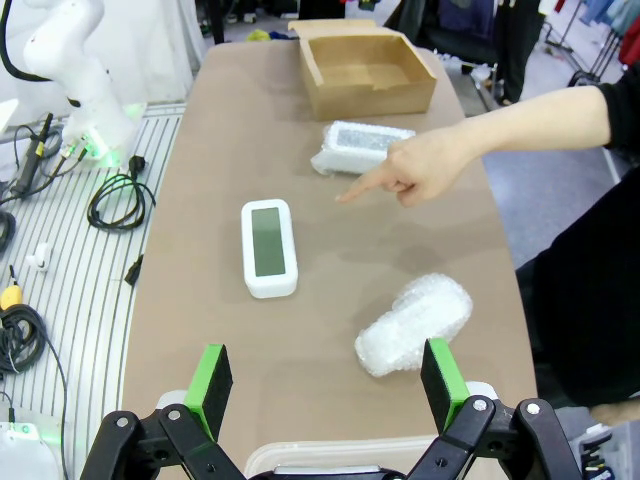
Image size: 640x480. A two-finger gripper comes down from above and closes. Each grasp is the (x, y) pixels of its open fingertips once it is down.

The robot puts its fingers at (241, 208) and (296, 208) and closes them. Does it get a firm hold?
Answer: No

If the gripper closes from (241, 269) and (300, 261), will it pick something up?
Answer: Yes

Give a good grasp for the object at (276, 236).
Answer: [[239, 255], [300, 248]]

